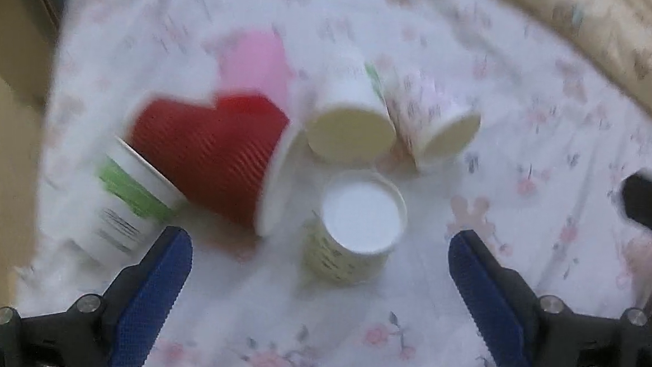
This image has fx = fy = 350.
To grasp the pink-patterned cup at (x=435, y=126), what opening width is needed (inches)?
The pink-patterned cup at (x=435, y=126): about 2.4 inches.
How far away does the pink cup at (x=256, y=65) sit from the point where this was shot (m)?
The camera is 0.287 metres from the pink cup at (x=256, y=65).
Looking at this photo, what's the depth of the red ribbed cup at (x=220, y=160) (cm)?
Looks like 21.4 centimetres.
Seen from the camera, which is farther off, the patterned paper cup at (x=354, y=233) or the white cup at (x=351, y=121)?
That would be the white cup.
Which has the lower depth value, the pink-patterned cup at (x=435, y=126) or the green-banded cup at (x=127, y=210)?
That would be the green-banded cup.
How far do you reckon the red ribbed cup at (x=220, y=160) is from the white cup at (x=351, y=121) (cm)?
approx 10.3 centimetres
